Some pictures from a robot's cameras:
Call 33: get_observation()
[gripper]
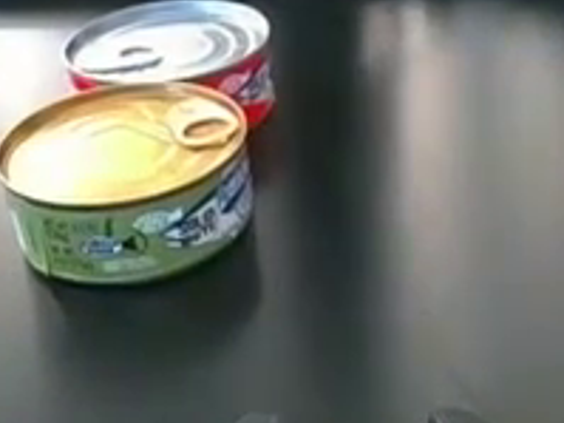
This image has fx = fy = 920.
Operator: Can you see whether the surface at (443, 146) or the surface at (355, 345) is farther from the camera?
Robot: the surface at (443, 146)
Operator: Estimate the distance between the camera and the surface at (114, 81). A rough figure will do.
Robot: about 358 millimeters
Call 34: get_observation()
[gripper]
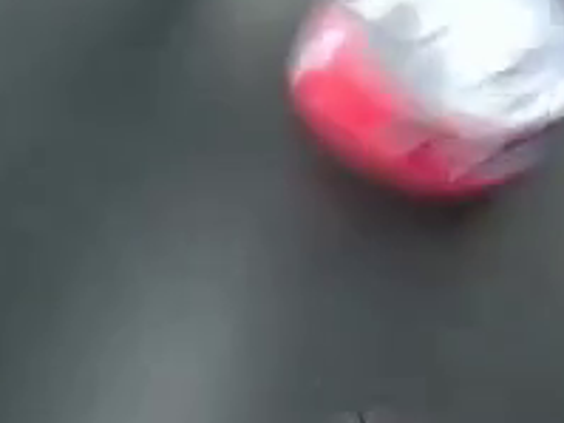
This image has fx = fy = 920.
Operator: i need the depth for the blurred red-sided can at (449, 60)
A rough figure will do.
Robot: about 269 millimeters
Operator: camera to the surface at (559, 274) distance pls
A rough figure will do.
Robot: about 278 millimeters
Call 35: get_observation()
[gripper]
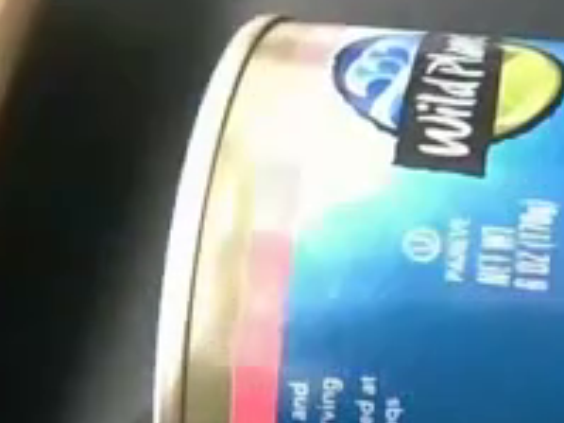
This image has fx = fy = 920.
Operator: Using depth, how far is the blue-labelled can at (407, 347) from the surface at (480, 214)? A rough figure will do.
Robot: about 14 millimeters
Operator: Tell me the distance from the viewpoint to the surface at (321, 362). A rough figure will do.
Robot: about 81 millimeters
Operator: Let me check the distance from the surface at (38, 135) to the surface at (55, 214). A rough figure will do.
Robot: about 33 millimeters
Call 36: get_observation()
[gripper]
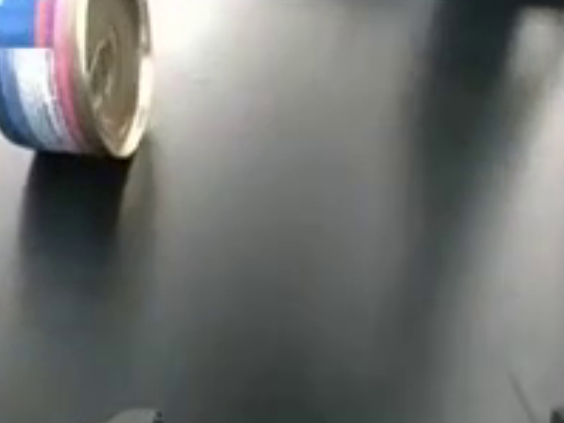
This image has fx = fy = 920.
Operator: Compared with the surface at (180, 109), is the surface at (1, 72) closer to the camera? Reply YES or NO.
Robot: YES
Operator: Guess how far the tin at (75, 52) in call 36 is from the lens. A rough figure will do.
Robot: about 348 millimeters
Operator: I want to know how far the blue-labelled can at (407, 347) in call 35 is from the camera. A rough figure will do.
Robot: about 80 millimeters
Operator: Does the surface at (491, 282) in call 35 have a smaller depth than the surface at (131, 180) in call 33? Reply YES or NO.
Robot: YES
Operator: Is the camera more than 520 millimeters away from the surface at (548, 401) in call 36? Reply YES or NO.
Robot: NO
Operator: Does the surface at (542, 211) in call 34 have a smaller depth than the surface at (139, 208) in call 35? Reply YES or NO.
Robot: NO
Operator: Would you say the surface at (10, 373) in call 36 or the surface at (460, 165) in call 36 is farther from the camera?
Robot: the surface at (460, 165) in call 36
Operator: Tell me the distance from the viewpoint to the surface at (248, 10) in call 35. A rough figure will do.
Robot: about 263 millimeters
